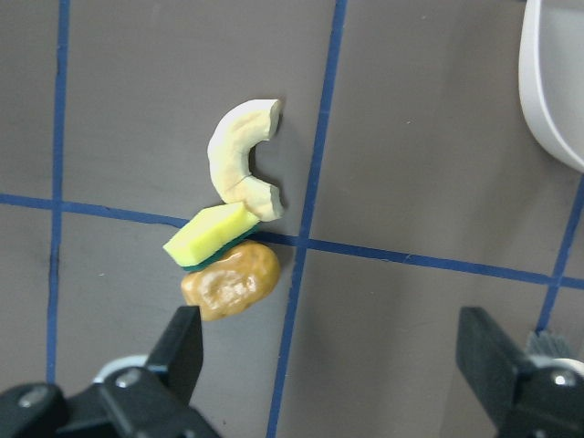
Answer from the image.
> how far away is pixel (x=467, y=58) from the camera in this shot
The camera depth at pixel (x=467, y=58) is 35.7 cm.
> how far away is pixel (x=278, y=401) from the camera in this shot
The camera depth at pixel (x=278, y=401) is 41.6 cm.
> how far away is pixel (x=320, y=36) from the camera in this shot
The camera depth at pixel (x=320, y=36) is 35.8 cm.
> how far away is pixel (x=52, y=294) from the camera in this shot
The camera depth at pixel (x=52, y=294) is 41.4 cm.
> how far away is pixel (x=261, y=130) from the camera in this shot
The camera depth at pixel (x=261, y=130) is 35.2 cm.
